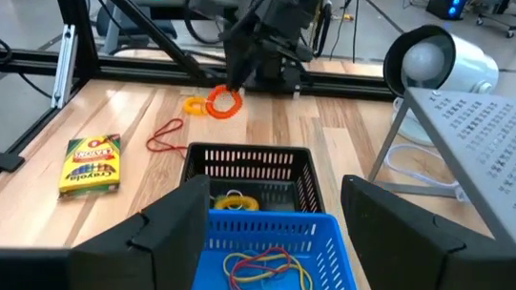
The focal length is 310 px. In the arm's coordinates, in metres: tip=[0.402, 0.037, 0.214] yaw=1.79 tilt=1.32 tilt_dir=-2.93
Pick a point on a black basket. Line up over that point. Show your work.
Black basket: at (266, 171)
Where the gripper would land: below the picture
Gap right in the picture ~ 0.027 m
Gap up in the picture ~ 0.233 m
Picture right, in the arm's axes = (cos(yaw), sin(yaw)) = (cos(1.79), sin(1.79)) = (-0.217, 0.976)
Picture up, in the arm's axes = (-sin(yaw), cos(yaw)) = (-0.976, -0.217)
Move = gap right * picture right + gap up * picture up = 0.027 * (-0.217, 0.976) + 0.233 * (-0.976, -0.217) = (-0.233, -0.024) m
Target = tip + move = (0.402, 0.037) + (-0.233, -0.024) = (0.169, 0.013) m
Distance to move = sqrt((-0.233)**2 + (-0.024)**2) = 0.234 m
Already lined up (within 0.02 m)? 0.234 >= 0.02, so no
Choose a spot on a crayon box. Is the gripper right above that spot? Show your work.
Crayon box: at (90, 170)
Where the gripper would land: below the picture
Gap right in the picture ~ -0.206 m
Gap up in the picture ~ 0.225 m
Picture right, in the arm's axes = (cos(yaw), sin(yaw)) = (cos(1.79), sin(1.79)) = (-0.217, 0.976)
Picture up, in the arm's axes = (-sin(yaw), cos(yaw)) = (-0.976, -0.217)
Move = gap right * picture right + gap up * picture up = -0.206 * (-0.217, 0.976) + 0.225 * (-0.976, -0.217) = (-0.175, -0.250) m
Target = tip + move = (0.402, 0.037) + (-0.175, -0.250) = (0.227, -0.213) m
Distance to move = sqrt((-0.175)**2 + (-0.250)**2) = 0.305 m
Lined up (within 0.02 m)? 0.305 >= 0.02, so no
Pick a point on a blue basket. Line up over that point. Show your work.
Blue basket: at (244, 232)
Where the gripper would land: below the picture
Gap right in the picture ~ -0.001 m
Gap up in the picture ~ 0.127 m
Picture right, in the arm's axes = (cos(yaw), sin(yaw)) = (cos(1.79), sin(1.79)) = (-0.217, 0.976)
Picture up, in the arm's axes = (-sin(yaw), cos(yaw)) = (-0.976, -0.217)
Move = gap right * picture right + gap up * picture up = -0.001 * (-0.217, 0.976) + 0.127 * (-0.976, -0.217) = (-0.124, -0.029) m
Target = tip + move = (0.402, 0.037) + (-0.124, -0.029) = (0.278, 0.008) m
Distance to move = sqrt((-0.124)**2 + (-0.029)**2) = 0.127 m
Already lined up (within 0.02 m)? 0.127 >= 0.02, so no
